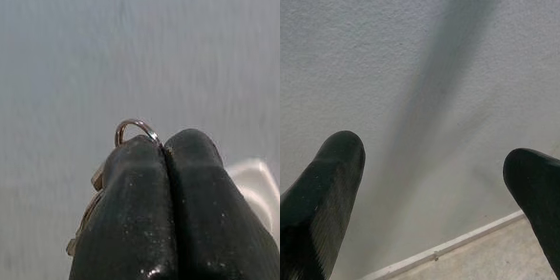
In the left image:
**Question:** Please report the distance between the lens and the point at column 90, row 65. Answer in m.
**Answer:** 0.177 m

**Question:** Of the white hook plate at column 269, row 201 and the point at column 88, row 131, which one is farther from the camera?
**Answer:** the point at column 88, row 131

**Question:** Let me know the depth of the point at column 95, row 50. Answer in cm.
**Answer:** 17.5 cm

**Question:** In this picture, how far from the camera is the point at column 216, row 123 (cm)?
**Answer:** 16.2 cm

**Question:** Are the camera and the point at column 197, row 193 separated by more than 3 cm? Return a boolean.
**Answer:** true

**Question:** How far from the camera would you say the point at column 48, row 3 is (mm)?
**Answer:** 179 mm

